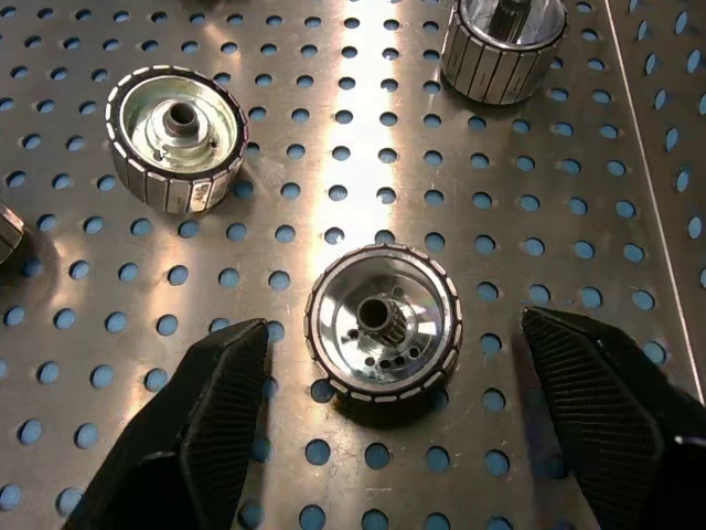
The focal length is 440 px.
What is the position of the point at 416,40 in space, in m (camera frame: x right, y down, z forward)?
(0.024, -0.084, 0.160)

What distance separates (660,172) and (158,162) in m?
0.155

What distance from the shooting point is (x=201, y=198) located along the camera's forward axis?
0.125 m

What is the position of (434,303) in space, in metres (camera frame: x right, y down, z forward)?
(0.020, 0.009, 0.106)

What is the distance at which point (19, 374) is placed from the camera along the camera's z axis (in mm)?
117

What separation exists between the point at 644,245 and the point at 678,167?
0.103ft

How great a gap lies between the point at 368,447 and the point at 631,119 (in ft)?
0.462

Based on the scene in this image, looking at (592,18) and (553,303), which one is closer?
(553,303)

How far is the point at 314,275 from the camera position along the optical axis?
0.127m

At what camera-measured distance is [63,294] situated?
12.6cm

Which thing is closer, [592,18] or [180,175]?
[180,175]

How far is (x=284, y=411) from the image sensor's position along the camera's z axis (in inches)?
4.43

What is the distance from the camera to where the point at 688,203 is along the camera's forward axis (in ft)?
0.439

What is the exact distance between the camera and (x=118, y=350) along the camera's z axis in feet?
0.393

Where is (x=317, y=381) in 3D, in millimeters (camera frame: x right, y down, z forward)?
(-9, 30, 116)

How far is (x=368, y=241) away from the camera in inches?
5.15

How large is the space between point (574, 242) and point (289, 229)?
87mm

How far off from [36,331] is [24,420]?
2.4 centimetres

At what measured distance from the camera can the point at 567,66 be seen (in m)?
0.158

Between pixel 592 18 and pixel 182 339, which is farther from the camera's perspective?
pixel 592 18

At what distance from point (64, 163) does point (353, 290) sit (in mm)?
109
